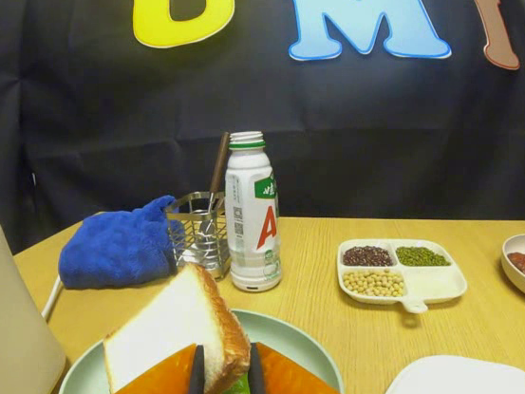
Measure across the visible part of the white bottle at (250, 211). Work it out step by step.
Actual size ≈ 6.0 cm
Edges: (225, 213), (277, 210)
Size in the image = √((277 − 225)² + (213 − 210)²) = 52 px
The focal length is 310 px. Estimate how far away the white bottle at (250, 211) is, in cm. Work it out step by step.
Depth = focal length × actual size ÷ size in the image = 310 × 6.0 ÷ 52 = 35.8 cm
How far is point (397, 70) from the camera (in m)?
0.514
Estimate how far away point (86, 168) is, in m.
0.843
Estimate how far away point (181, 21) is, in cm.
61.7
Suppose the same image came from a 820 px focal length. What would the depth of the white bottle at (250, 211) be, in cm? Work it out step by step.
Depth = focal length × actual size ÷ size in the image = 820 × 6.0 ÷ 52 = 94.6 cm
